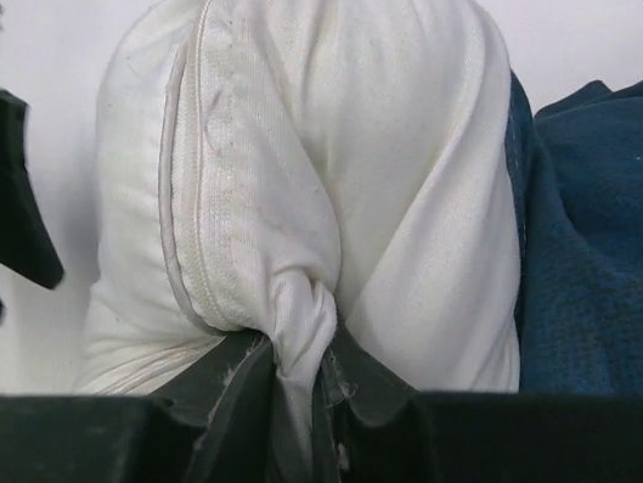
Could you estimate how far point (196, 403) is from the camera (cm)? 7
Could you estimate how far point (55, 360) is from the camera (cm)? 36
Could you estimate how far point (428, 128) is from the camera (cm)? 13
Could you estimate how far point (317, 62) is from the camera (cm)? 12
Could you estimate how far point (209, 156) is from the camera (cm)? 11
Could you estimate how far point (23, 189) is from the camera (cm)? 29
